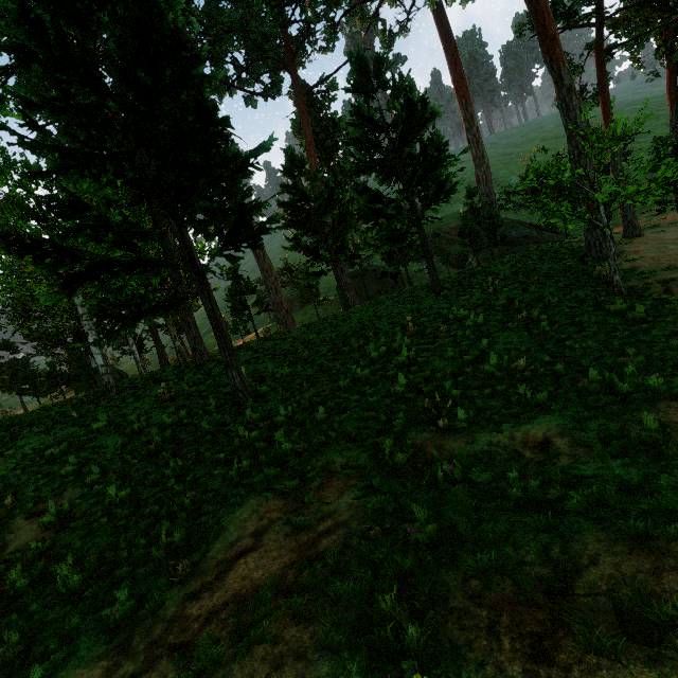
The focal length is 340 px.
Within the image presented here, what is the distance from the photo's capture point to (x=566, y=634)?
8.68ft

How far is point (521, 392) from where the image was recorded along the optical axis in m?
6.89

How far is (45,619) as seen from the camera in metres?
4.98

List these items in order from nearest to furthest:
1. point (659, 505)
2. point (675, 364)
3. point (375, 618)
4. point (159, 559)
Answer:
point (375, 618) → point (659, 505) → point (159, 559) → point (675, 364)

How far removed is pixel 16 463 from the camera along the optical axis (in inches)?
420

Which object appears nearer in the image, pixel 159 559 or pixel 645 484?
pixel 645 484

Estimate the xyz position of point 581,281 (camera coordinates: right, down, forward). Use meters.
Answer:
(9.66, -2.30, 13.52)

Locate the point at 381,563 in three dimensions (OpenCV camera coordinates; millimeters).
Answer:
(499, 2606, 3943)

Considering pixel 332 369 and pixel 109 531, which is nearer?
pixel 109 531

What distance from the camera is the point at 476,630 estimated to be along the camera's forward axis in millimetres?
2877

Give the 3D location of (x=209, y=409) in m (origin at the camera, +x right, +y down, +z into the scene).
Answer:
(-4.35, 2.36, 11.35)

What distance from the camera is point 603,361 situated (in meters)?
7.61

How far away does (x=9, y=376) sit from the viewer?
116 ft

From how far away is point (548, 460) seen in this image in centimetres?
498

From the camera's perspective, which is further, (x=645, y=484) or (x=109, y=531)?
(x=109, y=531)

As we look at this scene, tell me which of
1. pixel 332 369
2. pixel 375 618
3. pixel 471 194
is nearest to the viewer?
pixel 375 618

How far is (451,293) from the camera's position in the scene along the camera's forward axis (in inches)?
629

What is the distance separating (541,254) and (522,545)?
19.2m

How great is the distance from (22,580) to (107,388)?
10004mm

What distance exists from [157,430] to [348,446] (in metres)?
6.34

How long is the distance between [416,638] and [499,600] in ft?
2.84

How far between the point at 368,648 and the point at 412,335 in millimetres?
9716

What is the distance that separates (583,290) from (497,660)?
1336 cm
